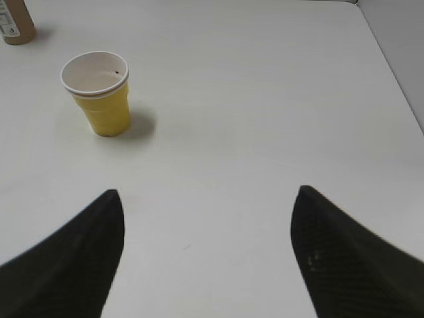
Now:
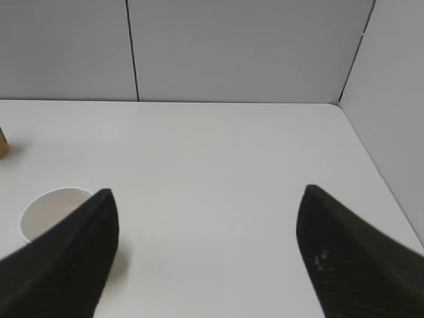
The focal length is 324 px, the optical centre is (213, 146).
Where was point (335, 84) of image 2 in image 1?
out of view
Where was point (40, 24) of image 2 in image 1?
out of view
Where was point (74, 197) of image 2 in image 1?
[104, 62]
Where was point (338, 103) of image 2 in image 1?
[356, 5]
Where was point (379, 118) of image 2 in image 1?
[396, 12]
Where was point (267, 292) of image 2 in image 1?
[274, 154]
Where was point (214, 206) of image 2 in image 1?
[229, 89]
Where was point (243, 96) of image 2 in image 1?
out of view
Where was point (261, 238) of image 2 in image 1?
[271, 115]
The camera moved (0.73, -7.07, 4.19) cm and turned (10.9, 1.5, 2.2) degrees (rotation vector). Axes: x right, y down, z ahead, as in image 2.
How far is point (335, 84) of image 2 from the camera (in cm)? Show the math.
Match in image 1: out of view, so can't triangulate
Depth ≈ 58.1 cm
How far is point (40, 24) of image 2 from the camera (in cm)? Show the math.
Match in image 1: out of view, so can't triangulate
Depth ≈ 50.2 cm
